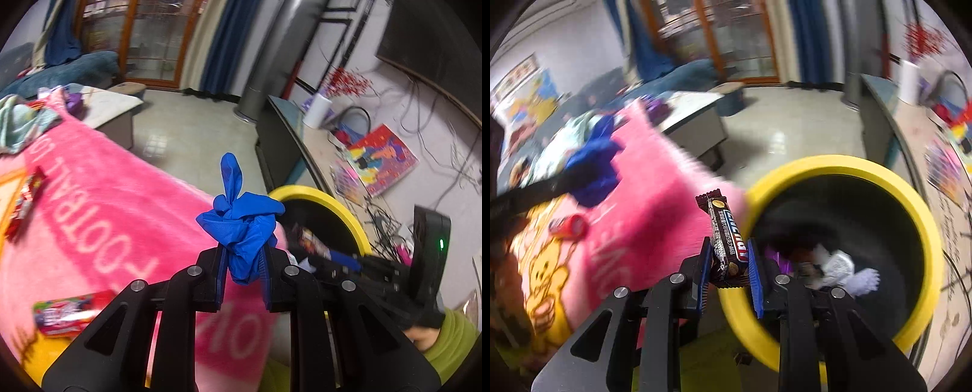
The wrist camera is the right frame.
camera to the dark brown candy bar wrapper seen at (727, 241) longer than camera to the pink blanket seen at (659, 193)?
nope
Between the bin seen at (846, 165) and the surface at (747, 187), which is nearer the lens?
the bin seen at (846, 165)
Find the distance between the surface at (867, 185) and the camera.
20.6 cm
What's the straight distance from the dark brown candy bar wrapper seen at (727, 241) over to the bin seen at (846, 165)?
20.5 cm
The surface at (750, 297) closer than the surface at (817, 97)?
yep
